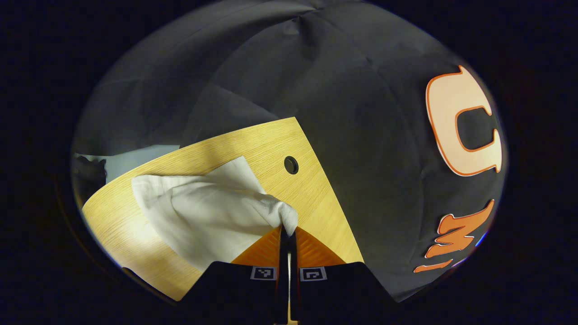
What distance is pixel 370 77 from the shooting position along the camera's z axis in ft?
0.819

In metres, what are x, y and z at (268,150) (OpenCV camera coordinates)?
(-0.050, -0.042, 0.359)

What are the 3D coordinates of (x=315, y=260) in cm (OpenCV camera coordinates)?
(1.8, 7.3, 7.6)

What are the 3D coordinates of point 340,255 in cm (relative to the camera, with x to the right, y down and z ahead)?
(20.9, 41.4, 44.5)

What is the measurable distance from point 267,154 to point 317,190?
216 millimetres

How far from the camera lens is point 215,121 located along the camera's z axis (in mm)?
433

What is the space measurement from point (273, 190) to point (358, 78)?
1.265 feet

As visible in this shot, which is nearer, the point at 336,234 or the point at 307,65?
the point at 307,65

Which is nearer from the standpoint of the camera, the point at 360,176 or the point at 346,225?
the point at 360,176

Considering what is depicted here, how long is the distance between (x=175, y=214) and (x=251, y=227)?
0.122 metres

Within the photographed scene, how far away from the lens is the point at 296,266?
6.9 centimetres

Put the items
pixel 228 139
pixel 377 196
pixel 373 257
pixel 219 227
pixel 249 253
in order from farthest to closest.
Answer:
pixel 373 257
pixel 377 196
pixel 228 139
pixel 219 227
pixel 249 253

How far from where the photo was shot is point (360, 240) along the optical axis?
0.531 m

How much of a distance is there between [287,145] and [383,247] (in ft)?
2.167

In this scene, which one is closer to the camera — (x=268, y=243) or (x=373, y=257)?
(x=268, y=243)

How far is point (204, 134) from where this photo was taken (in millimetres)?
475

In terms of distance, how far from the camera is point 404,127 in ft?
0.849

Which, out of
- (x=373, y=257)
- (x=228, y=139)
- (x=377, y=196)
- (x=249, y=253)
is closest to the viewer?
(x=249, y=253)

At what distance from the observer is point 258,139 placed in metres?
0.346

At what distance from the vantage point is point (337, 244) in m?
0.447

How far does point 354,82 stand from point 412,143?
228 mm

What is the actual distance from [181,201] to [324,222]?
0.413 m

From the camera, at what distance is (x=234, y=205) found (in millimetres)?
191
